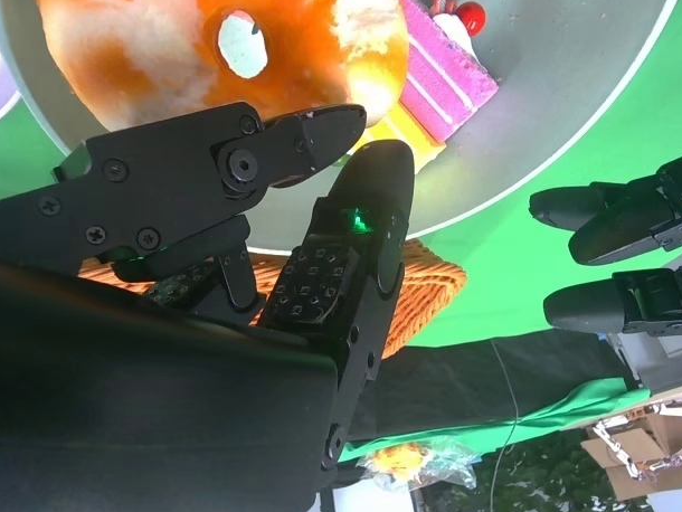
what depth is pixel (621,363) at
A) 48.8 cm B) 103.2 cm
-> B
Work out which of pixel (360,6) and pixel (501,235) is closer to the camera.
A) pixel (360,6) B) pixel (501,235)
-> A
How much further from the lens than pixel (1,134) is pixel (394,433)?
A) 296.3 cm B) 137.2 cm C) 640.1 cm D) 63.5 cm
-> D
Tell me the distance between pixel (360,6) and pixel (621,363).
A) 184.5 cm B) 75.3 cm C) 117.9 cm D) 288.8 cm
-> C
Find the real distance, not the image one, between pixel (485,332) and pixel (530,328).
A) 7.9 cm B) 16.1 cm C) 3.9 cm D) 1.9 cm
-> A
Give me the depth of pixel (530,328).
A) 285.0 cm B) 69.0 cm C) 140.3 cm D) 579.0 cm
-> B
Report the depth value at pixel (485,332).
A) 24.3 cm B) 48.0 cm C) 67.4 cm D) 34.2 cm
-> C
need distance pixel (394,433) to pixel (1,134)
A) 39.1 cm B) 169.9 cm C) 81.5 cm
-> C
